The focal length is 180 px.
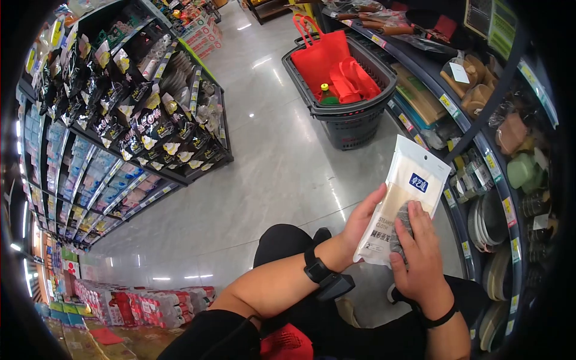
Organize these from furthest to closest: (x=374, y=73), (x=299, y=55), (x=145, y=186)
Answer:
1. (x=145, y=186)
2. (x=299, y=55)
3. (x=374, y=73)

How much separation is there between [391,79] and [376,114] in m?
0.17

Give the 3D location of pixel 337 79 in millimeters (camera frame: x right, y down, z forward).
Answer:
(250, -430, 749)

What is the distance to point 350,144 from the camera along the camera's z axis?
0.86 m

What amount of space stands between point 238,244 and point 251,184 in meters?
0.37

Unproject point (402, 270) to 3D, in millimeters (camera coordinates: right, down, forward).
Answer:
(192, 157, 219)

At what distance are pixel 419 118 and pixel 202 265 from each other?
155.8 centimetres

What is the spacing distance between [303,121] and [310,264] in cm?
100.2

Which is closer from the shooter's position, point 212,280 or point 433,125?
point 433,125

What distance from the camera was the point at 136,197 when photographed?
1268 millimetres

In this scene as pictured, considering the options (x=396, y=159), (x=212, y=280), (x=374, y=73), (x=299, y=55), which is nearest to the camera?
(x=396, y=159)

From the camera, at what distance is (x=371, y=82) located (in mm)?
576

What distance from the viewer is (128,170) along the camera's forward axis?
0.94m

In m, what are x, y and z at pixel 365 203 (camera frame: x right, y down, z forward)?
(0.122, 0.045, 0.250)

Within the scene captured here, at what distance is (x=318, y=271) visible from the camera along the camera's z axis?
275 millimetres

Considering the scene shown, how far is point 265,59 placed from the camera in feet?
5.27

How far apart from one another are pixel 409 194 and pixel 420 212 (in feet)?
0.12

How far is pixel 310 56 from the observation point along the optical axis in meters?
0.73

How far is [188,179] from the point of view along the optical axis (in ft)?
4.27

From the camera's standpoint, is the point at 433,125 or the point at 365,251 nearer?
the point at 365,251

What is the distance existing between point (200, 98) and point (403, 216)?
4.993 feet

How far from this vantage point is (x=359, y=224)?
25.2 cm

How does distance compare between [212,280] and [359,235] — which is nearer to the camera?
[359,235]
